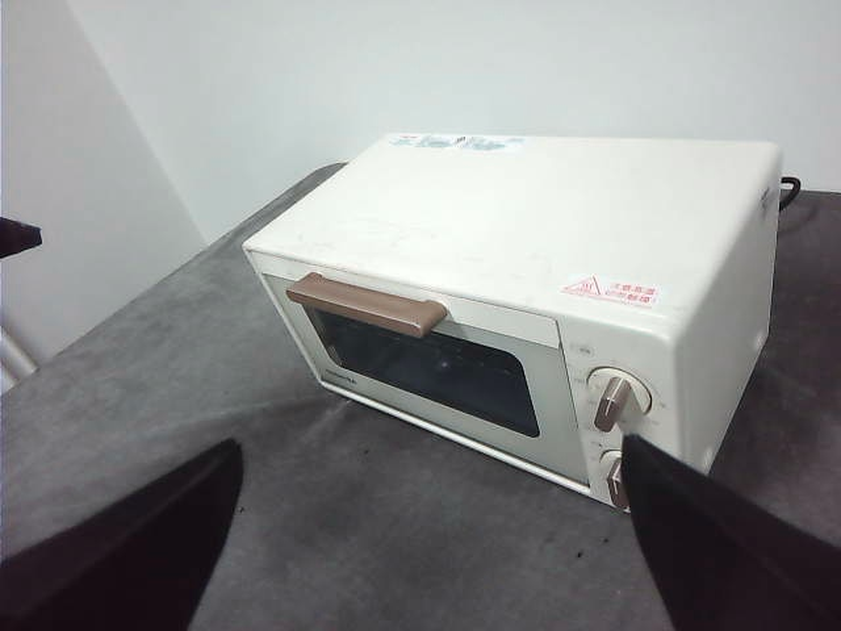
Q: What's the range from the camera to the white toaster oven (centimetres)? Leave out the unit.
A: 34.0
